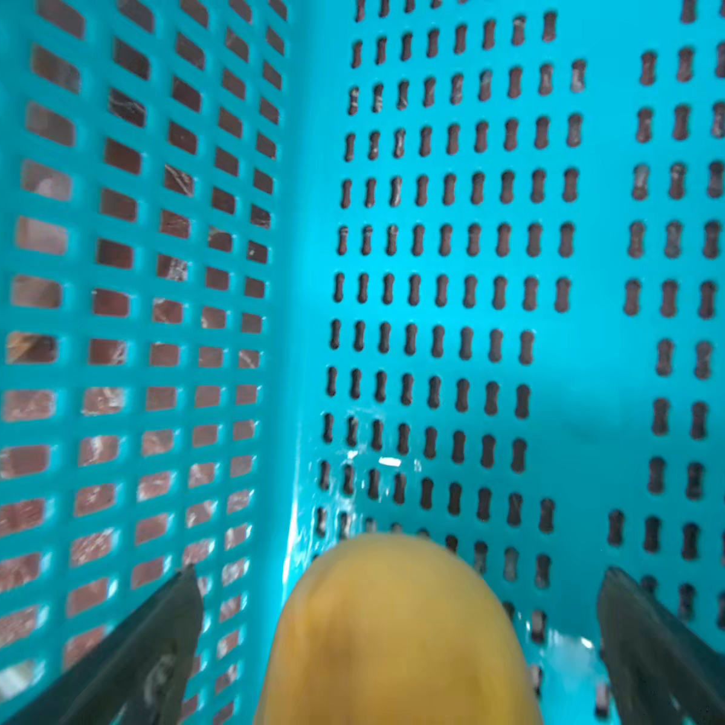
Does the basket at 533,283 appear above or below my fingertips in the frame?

Above

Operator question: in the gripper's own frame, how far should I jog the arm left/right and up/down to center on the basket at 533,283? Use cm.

4.1 cm right, 5.1 cm up

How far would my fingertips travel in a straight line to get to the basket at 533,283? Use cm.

Approximately 8.8 cm

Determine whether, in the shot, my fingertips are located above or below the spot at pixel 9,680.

Above

